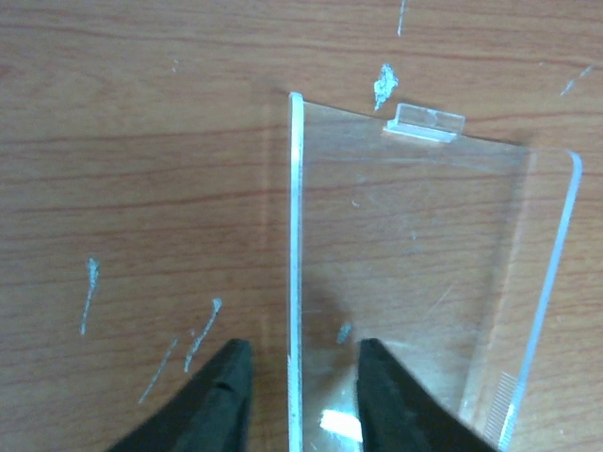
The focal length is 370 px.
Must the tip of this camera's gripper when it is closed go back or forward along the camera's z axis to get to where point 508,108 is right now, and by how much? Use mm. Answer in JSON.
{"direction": "forward", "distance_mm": 19}

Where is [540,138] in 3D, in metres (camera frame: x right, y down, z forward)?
(0.076, -0.028, 0.115)

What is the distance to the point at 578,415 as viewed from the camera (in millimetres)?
114

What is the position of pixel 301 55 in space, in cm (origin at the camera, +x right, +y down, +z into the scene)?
(0.1, -4.8, 10.3)

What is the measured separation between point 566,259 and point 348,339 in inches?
2.96

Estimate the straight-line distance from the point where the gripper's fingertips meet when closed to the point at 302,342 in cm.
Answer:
0.7

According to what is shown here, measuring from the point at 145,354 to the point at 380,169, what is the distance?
81 millimetres

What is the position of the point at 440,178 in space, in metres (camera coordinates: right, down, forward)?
(0.042, -0.014, 0.109)

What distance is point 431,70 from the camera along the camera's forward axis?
11.0cm

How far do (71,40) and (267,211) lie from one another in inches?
2.62

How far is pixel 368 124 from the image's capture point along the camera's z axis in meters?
0.106

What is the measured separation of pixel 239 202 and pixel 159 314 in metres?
0.036

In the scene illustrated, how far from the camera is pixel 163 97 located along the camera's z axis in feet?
0.317

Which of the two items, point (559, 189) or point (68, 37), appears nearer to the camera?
point (68, 37)

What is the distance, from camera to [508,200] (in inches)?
4.43

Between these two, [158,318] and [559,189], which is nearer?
[158,318]

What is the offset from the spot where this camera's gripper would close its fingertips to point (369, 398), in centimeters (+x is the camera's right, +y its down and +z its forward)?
(1.6, 0.6, -0.8)

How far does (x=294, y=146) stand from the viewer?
0.335ft

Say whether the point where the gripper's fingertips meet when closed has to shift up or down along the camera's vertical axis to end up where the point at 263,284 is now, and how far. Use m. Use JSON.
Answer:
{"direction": "up", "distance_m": 0.019}

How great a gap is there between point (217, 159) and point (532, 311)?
105mm

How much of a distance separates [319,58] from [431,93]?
3.5 cm

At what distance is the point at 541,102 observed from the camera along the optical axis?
11.6 cm

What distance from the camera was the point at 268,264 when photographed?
0.100 m

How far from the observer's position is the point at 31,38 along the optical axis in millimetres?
92
